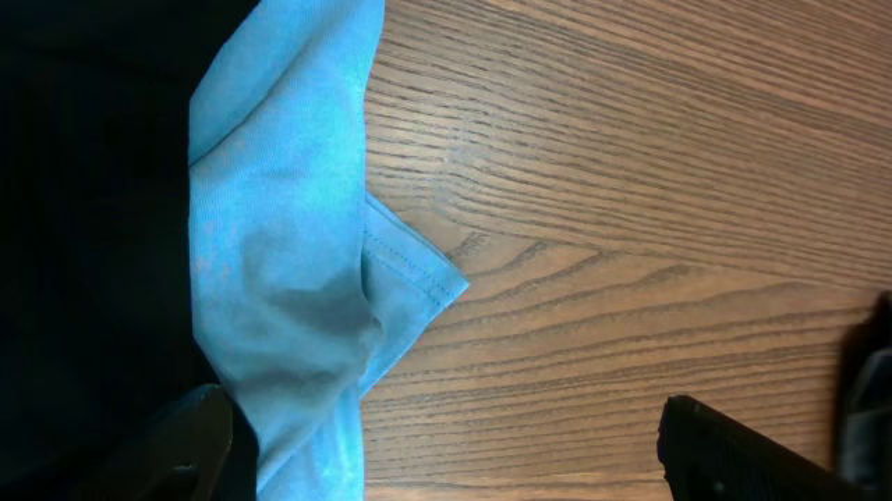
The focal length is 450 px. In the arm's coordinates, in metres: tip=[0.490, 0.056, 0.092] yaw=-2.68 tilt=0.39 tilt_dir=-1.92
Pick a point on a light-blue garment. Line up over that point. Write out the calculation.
Light-blue garment: at (324, 285)
Where the gripper would land: (381, 294)
Offset right in the picture ≈ -0.022 m
Offset up in the picture ≈ 0.007 m
Picture right, in the arm's axes = (cos(yaw), sin(yaw)) = (cos(-2.68), sin(-2.68)) = (-0.895, -0.445)
Picture up, in the arm's axes = (-sin(yaw), cos(yaw)) = (0.445, -0.895)
Move = offset right · picture right + offset up · picture up = -0.022 · (-0.895, -0.445) + 0.007 · (0.445, -0.895) = (0.023, 0.004) m
Goal = tip + move = (0.490, 0.056) + (0.023, 0.004) = (0.513, 0.060) m
Distance to move = √(0.023² + 0.004²) = 0.023 m
Already lined up (within 0.02 m)? 0.023 ≥ 0.02, so no
